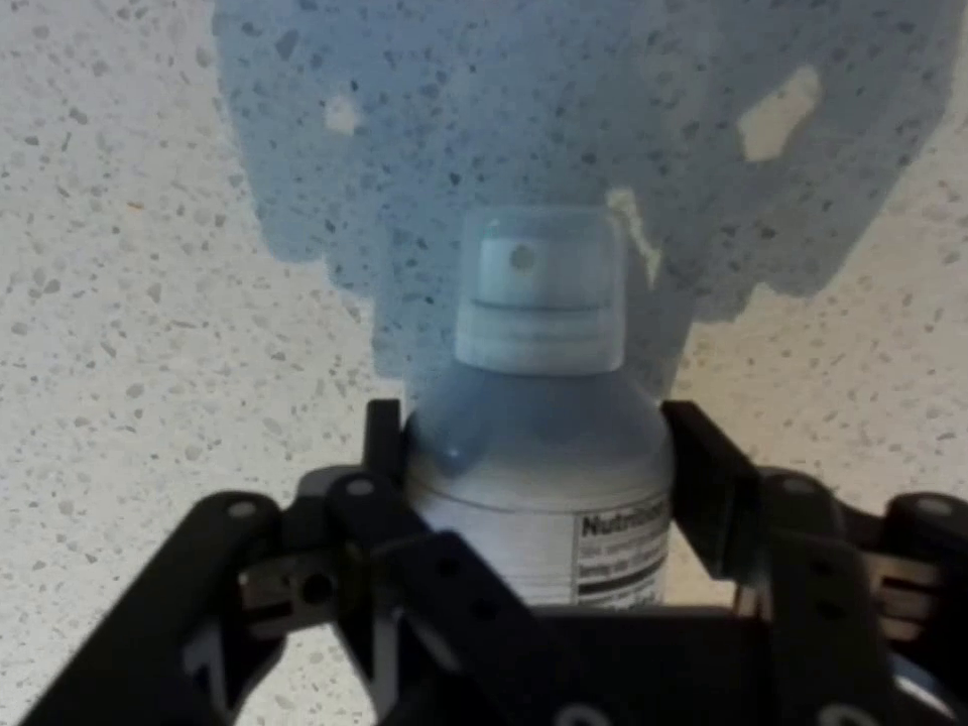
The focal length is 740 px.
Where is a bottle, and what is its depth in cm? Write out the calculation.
Pixel: (540, 447)
Edge pixels: (419, 403), (656, 409)
Size in the image = sqrt((656 - 419)^2 + (409 - 403)^2) = 237 px
Physical size: about 4.8 cm
Distance = focal length * physical size / size in the image = 740 * 4.8 / 237 = 15.0 cm
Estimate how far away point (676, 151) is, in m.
0.171
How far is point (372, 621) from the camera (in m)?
0.107
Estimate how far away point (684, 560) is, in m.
0.196
